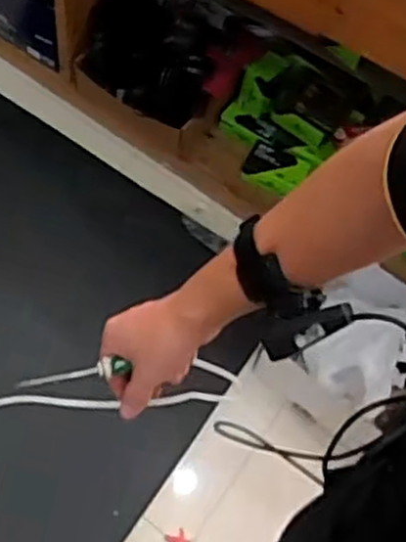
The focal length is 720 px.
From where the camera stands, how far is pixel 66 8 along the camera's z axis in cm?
151.5

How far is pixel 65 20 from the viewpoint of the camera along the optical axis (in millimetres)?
1545

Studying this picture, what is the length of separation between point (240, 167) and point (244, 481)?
2.107ft

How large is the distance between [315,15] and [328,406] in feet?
2.48

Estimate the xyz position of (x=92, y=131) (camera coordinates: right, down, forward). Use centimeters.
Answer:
(-27.3, -34.3, 173.7)

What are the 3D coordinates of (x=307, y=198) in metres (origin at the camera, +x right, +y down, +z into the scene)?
(0.074, -0.053, 0.515)

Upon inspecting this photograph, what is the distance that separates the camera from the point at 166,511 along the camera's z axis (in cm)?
139.3

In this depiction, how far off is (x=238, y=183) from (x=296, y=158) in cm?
14.2

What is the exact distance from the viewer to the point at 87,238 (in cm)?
170.3

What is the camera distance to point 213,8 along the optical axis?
5.270 feet

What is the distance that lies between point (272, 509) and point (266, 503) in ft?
0.05

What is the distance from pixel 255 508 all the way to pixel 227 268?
93.9 centimetres

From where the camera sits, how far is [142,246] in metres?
1.69

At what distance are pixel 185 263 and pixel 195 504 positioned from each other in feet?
1.69

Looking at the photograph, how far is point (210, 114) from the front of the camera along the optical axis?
1.59 metres

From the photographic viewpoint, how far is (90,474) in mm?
1509

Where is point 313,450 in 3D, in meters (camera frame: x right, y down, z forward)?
(0.209, 0.334, 1.500)

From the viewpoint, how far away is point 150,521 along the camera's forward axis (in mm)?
1383
